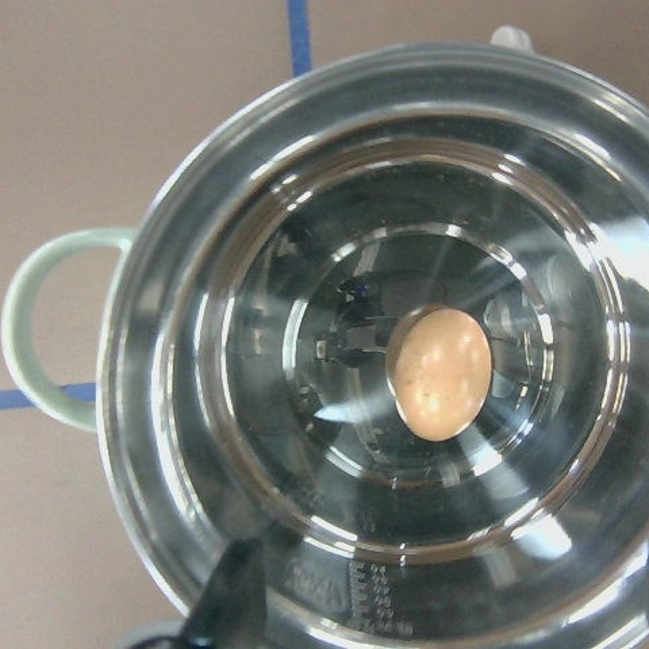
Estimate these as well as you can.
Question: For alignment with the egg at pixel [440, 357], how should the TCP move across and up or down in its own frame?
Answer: Move 0.4 cm to the right and 3.0 cm up.

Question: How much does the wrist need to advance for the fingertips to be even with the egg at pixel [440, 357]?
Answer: 12.6 cm from the fingertips.

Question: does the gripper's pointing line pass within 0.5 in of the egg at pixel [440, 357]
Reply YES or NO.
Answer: NO.

